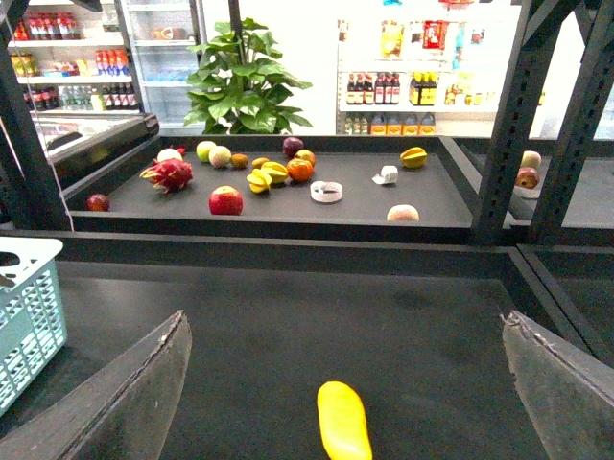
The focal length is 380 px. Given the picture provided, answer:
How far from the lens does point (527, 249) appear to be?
2.637 feet

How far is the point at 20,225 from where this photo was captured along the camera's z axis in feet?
3.028

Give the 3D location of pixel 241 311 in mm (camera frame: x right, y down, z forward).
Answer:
(-128, 150, 740)

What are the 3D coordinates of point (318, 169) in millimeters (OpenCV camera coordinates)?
(43, -241, 1408)

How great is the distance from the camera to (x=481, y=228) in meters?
0.808

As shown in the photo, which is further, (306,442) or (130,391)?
(306,442)

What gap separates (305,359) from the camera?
0.635 metres

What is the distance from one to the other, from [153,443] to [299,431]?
0.500 m

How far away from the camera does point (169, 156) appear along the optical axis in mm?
1390

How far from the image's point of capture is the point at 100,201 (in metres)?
1.106

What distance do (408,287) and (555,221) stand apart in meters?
0.345

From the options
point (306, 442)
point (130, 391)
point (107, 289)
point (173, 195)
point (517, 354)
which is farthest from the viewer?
point (173, 195)

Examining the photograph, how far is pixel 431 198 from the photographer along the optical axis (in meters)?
1.161

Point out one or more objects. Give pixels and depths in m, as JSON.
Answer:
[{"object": "mango", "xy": [343, 420], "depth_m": 0.488}]

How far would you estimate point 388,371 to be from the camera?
61.3cm

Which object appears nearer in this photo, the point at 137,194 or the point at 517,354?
the point at 517,354

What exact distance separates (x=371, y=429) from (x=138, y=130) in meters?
1.410

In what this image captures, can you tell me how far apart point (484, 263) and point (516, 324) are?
0.781 meters
